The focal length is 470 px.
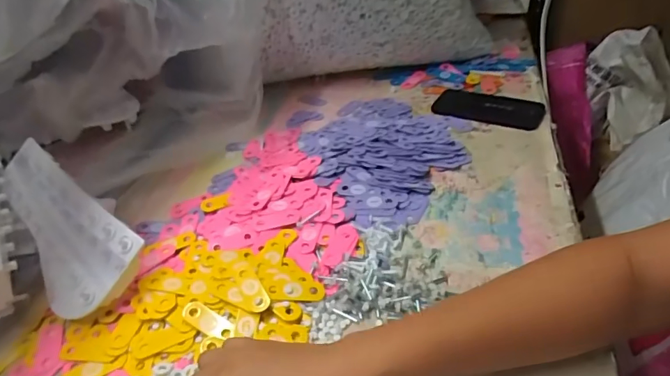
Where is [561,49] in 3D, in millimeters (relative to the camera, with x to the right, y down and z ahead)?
(532, -325, 1153)

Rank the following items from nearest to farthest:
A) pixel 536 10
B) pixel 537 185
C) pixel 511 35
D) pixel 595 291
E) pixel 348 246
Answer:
pixel 595 291 < pixel 348 246 < pixel 537 185 < pixel 511 35 < pixel 536 10

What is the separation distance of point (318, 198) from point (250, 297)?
0.181 metres

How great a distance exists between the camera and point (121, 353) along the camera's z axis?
44.6cm

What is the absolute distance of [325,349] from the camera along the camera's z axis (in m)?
0.355

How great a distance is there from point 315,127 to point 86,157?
379mm

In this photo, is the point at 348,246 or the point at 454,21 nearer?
the point at 348,246

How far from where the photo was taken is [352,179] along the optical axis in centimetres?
64.5

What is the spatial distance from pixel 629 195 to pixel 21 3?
3.047 feet

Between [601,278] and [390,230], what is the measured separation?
240mm

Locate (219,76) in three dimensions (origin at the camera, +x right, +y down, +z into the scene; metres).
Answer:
(-0.192, -0.185, 0.778)

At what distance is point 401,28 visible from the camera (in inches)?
33.72

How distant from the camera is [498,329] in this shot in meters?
0.364

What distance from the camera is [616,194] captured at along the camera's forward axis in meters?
0.895

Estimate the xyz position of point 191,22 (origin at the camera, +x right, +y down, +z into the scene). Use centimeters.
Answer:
(-18.3, -21.0, 59.5)

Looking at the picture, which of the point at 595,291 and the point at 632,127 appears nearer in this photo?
the point at 595,291

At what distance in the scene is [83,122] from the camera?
748 millimetres

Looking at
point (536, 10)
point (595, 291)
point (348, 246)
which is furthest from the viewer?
point (536, 10)

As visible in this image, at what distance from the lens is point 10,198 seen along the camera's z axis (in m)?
0.532

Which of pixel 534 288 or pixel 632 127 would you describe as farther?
pixel 632 127

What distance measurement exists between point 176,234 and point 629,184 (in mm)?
796

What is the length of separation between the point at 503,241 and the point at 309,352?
0.955ft

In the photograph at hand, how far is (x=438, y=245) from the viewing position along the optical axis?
54.5 cm
